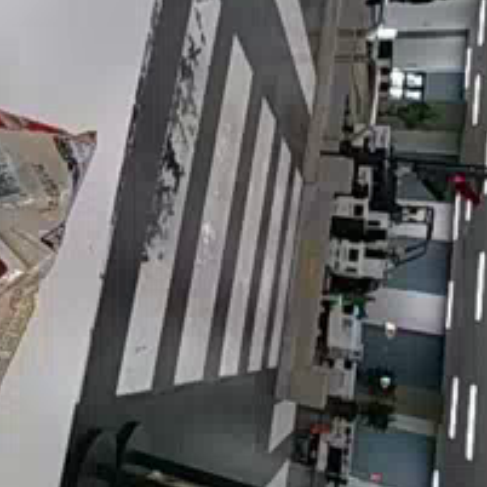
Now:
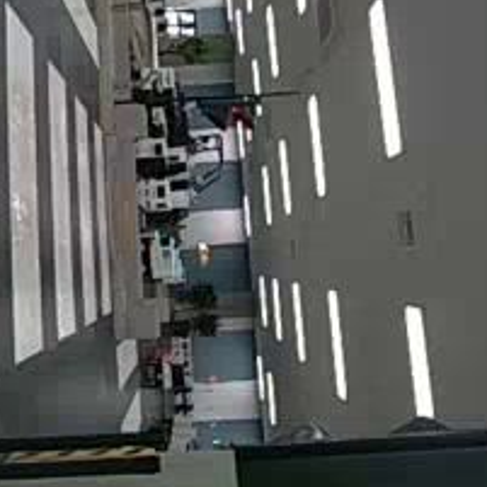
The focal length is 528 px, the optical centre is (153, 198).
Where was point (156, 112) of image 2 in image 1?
[363, 171]
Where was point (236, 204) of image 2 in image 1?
[438, 289]
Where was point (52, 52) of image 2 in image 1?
[267, 90]
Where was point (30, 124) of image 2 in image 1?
[234, 155]
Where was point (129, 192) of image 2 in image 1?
[319, 248]
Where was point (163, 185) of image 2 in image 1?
[357, 249]
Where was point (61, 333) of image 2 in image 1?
[223, 370]
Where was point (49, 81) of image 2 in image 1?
[260, 117]
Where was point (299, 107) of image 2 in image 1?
out of view
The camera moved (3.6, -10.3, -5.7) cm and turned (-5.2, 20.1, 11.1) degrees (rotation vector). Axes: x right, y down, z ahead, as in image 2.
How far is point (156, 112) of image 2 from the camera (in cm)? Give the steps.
In image 1: (363, 171)
Lens distortion: small
Corrected for the turn = (363, 171) rotated by (5.2, -20.1, -11.1) degrees = (157, 106)
Shift in y = 106 - 112 = -6 px, too small to triangulate
Depth ≈ 935.7 cm
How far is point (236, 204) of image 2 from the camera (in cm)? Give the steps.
In image 1: (438, 289)
Lens distortion: small
Corrected for the turn = (438, 289) rotated by (5.2, -20.1, -11.1) degrees = (235, 200)
Shift in y = 200 - 204 = -4 px, too small to triangulate
Depth ≈ 1321.5 cm
